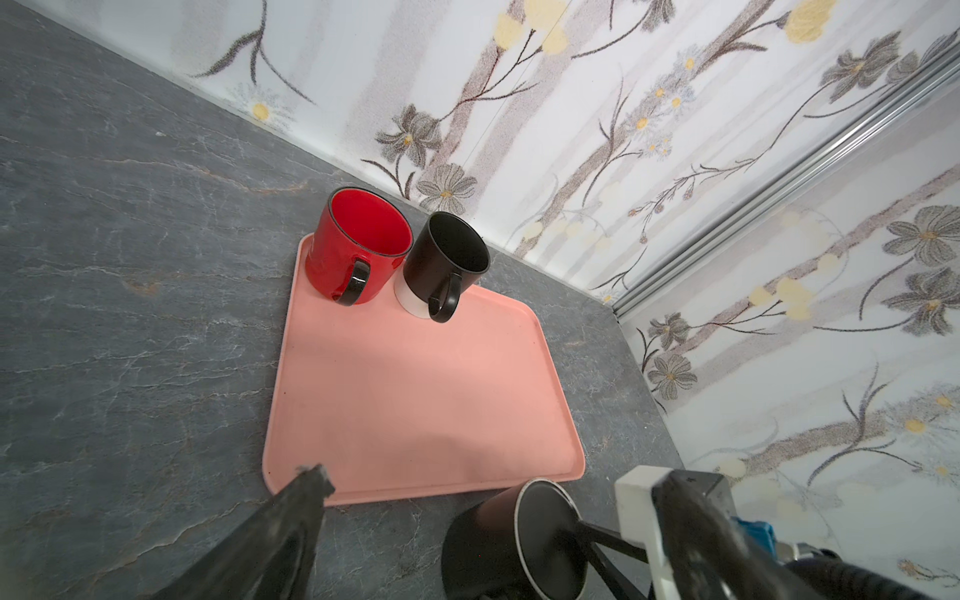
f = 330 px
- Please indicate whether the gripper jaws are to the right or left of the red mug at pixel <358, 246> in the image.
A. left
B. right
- B
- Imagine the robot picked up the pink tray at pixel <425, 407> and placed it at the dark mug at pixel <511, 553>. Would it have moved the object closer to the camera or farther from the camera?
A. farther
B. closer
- B
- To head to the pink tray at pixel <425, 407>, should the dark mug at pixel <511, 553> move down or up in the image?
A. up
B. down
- A
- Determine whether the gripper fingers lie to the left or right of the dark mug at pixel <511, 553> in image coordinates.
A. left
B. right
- A
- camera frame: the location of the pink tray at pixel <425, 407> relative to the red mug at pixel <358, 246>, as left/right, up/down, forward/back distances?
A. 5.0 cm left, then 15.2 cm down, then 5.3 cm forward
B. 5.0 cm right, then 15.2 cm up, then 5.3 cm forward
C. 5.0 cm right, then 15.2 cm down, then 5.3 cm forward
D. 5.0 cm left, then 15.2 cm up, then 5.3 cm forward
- C
